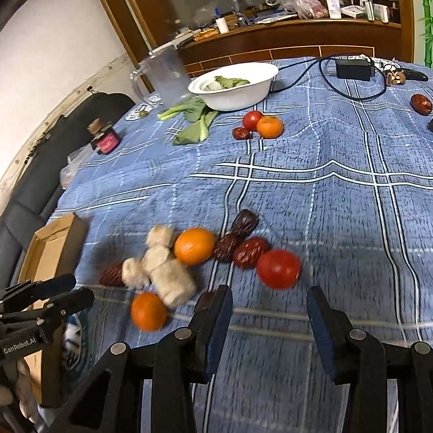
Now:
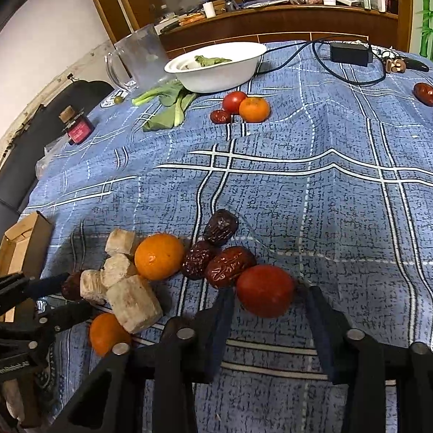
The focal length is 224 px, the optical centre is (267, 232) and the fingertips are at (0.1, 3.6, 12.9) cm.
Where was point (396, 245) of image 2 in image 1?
[385, 236]
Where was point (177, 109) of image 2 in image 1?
[201, 125]
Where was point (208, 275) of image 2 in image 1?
[235, 258]
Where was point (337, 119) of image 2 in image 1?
[337, 134]
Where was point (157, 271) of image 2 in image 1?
[194, 256]
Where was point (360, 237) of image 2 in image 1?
[354, 229]
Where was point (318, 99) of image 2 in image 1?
[323, 117]
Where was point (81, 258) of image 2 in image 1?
[119, 251]
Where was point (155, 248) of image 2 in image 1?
[192, 239]
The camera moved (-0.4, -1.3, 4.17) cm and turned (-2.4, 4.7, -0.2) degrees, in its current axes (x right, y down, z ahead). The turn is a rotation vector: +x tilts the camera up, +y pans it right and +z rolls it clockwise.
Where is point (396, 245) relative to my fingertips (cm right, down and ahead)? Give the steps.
Match in image 1: (385, 236)
Lens distortion: large, but it mostly cancels out here
With the camera's turn undone = (385, 236) rotated by (2.4, -4.7, 0.2) degrees = (362, 227)
Shift in x = 362 - 396 = -34 px
Pixels from centre = 362 - 267 = 95 px
Depth = (focal length * move right - pixels from centre * move ahead) / shift = (224 * (-0.4) - 95 * 4.17) / (-34) = (-89.6 - 396.15) / (-34) = -485.75 / (-34) = 14.3 cm
Right of the camera ≈ 9.3 cm
Down from the camera ≈ 0.9 cm
Offset = (right, down, depth) - fingertips = (9.3, 0.9, 14.3) - (0.1, 3.6, 12.9) = (9.2, -2.7, 1.4) cm
Between the fingers? no
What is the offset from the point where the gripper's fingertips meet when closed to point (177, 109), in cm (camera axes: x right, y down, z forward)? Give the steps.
Match in image 1: (201, 125)
Lens distortion: too large to triangulate
Depth ≈ 25.2 cm
Right of the camera ≈ -12.3 cm
Down from the camera ≈ -16.7 cm
Offset = (right, down, depth) - fingertips = (-12.3, -16.7, 25.2) - (0.1, 3.6, 12.9) = (-12.4, -20.3, 12.3) cm
Between the fingers? no
